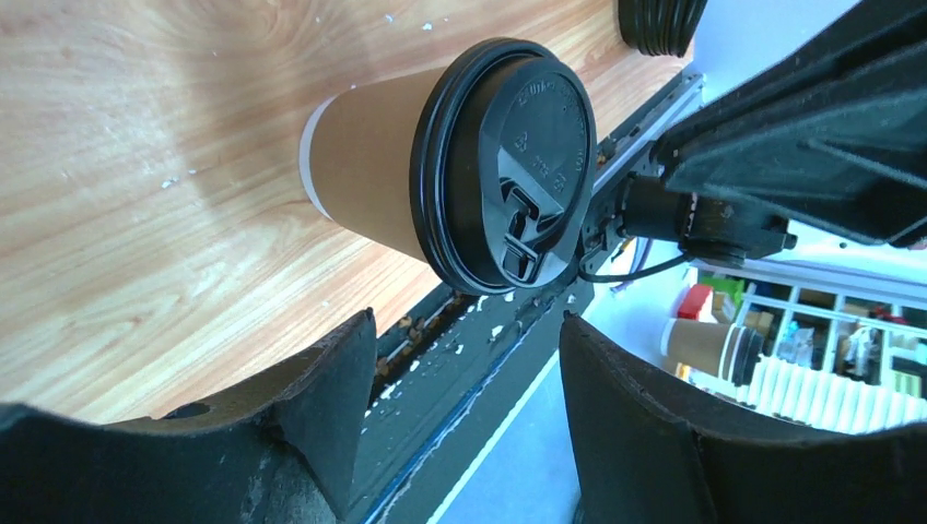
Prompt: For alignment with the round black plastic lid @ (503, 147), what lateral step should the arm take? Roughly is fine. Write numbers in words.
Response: right: one centimetre

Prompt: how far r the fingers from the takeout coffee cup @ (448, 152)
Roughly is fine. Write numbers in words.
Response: five centimetres

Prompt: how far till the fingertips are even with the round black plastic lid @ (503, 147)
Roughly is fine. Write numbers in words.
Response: four centimetres

